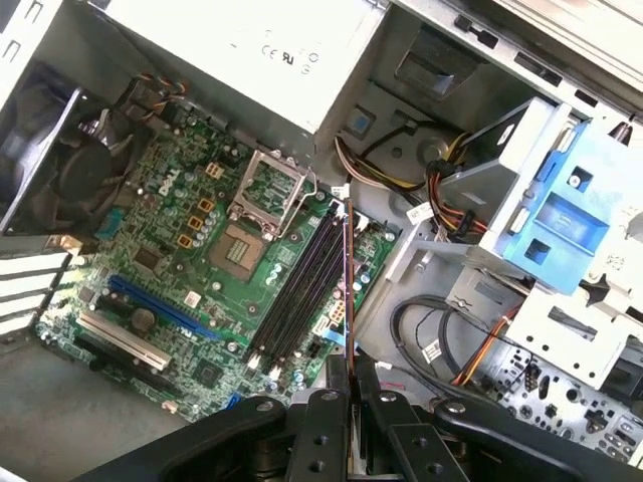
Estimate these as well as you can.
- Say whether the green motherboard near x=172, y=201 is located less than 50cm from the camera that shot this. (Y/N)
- Y
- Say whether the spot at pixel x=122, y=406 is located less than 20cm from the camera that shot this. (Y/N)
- N
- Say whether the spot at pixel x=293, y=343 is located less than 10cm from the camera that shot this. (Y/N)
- N
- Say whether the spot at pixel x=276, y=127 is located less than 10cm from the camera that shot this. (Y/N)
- N
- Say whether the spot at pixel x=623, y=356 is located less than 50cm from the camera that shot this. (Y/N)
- Y
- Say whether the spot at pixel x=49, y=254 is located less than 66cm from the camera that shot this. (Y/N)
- Y
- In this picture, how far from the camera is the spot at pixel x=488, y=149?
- The spot at pixel x=488, y=149 sits about 24.0cm away.
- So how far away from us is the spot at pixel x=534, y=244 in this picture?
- About 21.0cm from the camera.
